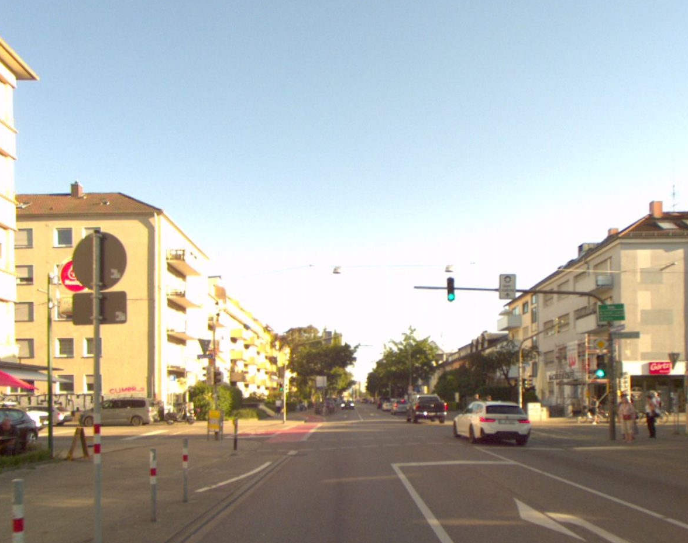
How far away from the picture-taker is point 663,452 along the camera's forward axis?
1439cm

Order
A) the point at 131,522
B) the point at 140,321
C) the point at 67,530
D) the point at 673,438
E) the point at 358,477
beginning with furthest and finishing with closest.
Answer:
1. the point at 140,321
2. the point at 673,438
3. the point at 358,477
4. the point at 131,522
5. the point at 67,530

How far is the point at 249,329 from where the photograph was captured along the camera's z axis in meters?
76.6

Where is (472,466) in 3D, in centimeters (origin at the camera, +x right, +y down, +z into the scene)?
(290, 436, 1135)

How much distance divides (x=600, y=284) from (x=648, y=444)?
76.2 feet

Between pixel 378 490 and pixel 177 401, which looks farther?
pixel 177 401

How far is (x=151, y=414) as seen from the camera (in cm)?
3427

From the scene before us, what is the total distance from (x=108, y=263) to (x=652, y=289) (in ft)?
128

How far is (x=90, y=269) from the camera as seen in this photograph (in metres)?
5.35

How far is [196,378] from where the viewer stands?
4706cm

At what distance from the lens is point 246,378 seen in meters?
64.1

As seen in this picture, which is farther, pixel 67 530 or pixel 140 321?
pixel 140 321

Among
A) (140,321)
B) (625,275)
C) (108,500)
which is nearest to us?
(108,500)

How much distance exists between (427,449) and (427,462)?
3.09 meters

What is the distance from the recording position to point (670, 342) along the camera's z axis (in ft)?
118

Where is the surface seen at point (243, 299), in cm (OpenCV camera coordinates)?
(-1405, 424, 7496)

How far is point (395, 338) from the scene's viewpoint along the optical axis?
6903 cm

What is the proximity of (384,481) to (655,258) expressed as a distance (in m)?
34.5

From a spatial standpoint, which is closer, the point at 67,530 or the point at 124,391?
the point at 67,530

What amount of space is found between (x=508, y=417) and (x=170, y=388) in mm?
30875

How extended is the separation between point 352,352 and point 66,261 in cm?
5505

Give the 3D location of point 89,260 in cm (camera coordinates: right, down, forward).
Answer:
(-249, -7, 538)

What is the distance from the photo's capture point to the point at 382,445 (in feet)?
56.7
